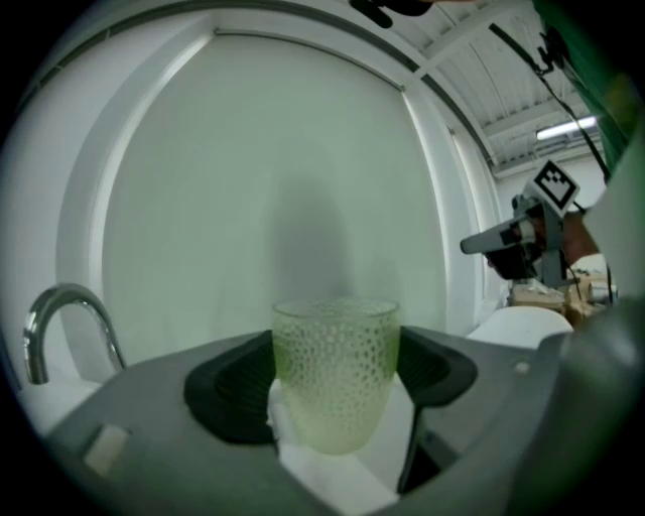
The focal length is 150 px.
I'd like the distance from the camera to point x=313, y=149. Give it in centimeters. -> Estimated at 45.8cm.
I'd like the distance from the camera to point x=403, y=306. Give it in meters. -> Approximately 0.601m.
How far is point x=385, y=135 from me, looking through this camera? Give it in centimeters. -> I'd say 64.8cm.
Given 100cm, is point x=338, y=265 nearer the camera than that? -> yes
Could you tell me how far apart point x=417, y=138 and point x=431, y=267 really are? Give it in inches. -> Around 36.3in, point to point.
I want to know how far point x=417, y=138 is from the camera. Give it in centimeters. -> That's 83.0cm.
